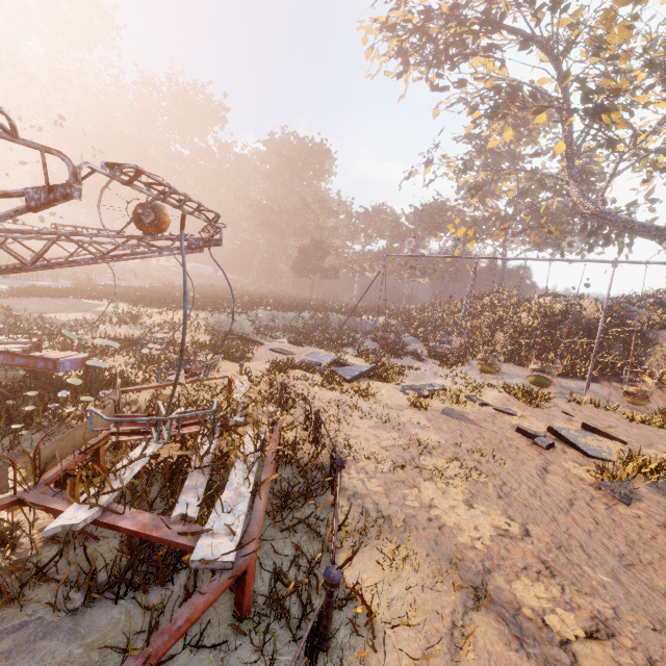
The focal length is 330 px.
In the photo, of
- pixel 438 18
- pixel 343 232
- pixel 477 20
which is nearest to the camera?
pixel 477 20

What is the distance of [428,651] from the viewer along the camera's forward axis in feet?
10.2

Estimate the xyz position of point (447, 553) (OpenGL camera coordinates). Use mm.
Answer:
(1507, -2884, -4363)

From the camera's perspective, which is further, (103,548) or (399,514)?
(399,514)

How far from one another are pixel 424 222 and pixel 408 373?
43873 millimetres

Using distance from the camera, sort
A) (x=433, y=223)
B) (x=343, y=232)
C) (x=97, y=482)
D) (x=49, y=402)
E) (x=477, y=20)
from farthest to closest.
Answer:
(x=343, y=232)
(x=433, y=223)
(x=477, y=20)
(x=49, y=402)
(x=97, y=482)

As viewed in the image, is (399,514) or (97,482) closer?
(97,482)

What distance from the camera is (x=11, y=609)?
10.1ft

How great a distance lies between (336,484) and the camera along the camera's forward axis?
196 inches

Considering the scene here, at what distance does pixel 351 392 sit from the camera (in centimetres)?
1044

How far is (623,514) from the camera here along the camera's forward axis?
6.24 meters

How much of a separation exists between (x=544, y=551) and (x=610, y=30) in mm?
26985

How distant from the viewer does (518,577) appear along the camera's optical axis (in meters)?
4.11

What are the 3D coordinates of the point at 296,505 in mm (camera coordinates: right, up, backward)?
(-507, -2362, -4566)

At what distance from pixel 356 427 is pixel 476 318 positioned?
88.4ft

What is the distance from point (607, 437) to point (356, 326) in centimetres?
2011

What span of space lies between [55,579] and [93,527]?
0.88m

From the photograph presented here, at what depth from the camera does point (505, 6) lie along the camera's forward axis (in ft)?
62.3

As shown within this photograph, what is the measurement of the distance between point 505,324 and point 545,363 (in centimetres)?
533

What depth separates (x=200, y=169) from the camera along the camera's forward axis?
6400 centimetres

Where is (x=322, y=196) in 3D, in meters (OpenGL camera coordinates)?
(-2.14, 26.79, -65.19)

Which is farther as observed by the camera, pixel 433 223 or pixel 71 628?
pixel 433 223

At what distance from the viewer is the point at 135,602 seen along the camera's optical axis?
10.9 feet
